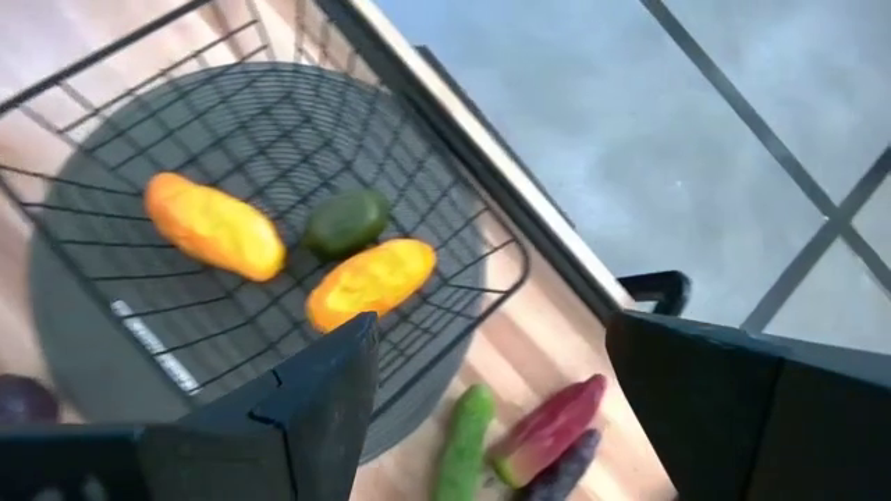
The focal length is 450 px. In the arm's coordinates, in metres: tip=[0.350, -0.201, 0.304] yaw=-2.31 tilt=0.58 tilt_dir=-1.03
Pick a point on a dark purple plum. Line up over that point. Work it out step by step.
Dark purple plum: at (29, 404)
Where the gripper would land: (402, 336)
Error right in the picture ≈ -0.259 m
Error up in the picture ≈ -0.048 m
Picture right, in the arm's axes = (cos(yaw), sin(yaw)) = (cos(-2.31), sin(-2.31)) = (-0.674, -0.739)
Picture up, in the arm's axes = (-sin(yaw), cos(yaw)) = (0.739, -0.674)
Move = error right × picture right + error up × picture up = -0.259 × (-0.674, -0.739) + (-0.048) × (0.739, -0.674) = (0.139, 0.224) m
Target = tip + move = (0.350, -0.201) + (0.139, 0.224) = (0.489, 0.023) m
Distance to move = √(0.139² + 0.224²) = 0.264 m
Already lined up (within 0.02 m)? 0.264 ≥ 0.02, so no
